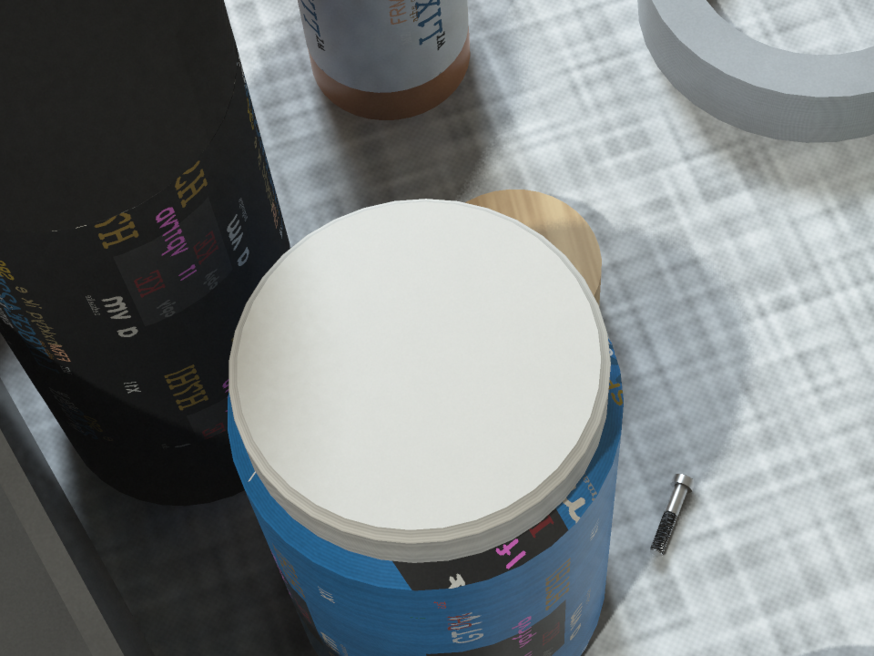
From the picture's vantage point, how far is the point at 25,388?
19.05 inches

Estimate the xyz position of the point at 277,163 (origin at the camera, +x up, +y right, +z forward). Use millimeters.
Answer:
(51, -50, 515)

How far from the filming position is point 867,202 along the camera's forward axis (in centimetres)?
49.7

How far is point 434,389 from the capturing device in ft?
1.07

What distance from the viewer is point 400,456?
32.1 cm

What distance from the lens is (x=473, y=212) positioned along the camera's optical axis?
13.61 inches

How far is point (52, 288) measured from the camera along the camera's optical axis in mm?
352

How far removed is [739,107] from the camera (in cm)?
50.2

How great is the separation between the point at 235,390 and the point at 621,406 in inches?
3.15

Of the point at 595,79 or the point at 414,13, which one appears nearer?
the point at 414,13

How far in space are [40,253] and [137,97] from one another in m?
0.05

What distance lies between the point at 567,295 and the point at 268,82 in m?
0.22

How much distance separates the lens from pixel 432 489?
0.32 m

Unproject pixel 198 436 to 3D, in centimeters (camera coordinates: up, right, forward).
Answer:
(-2.8, -6.2, 42.6)

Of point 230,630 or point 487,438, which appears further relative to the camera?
point 230,630

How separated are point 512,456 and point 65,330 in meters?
0.11

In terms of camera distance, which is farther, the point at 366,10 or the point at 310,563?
the point at 366,10
